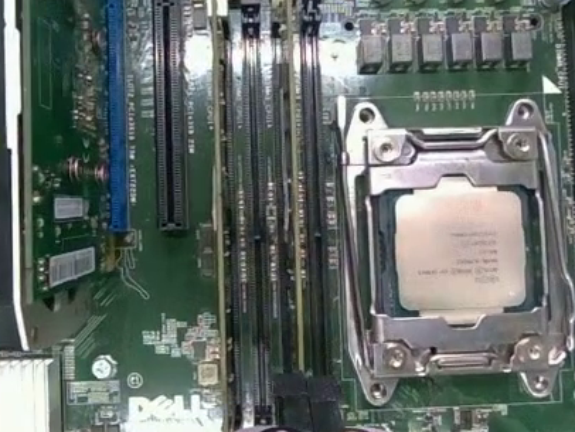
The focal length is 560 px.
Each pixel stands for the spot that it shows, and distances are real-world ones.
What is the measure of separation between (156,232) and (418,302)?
92mm

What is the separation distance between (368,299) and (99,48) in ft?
0.392

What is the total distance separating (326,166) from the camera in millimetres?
195

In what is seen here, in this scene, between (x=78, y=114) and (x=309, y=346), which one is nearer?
(x=78, y=114)

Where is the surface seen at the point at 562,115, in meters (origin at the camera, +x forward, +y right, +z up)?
(0.198, 0.097, 0.036)

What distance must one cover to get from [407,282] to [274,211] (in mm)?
50

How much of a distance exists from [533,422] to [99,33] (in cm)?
19.4

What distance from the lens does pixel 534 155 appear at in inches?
7.59

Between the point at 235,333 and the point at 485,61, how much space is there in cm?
12.6

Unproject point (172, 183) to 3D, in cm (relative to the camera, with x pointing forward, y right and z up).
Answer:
(18.8, -3.9, 1.1)

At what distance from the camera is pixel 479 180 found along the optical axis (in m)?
0.190

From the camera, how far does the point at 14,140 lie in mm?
122

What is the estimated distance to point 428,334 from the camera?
190 mm

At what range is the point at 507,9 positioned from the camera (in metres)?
0.197

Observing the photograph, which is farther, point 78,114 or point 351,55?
point 351,55

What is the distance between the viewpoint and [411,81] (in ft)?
0.640

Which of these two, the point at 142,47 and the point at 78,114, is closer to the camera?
the point at 78,114

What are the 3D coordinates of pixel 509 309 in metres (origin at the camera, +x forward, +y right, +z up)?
(0.191, 0.074, -0.031)

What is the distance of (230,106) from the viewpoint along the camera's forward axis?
0.191m

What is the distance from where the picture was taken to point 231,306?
19.2cm

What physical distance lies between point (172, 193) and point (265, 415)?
0.262 feet
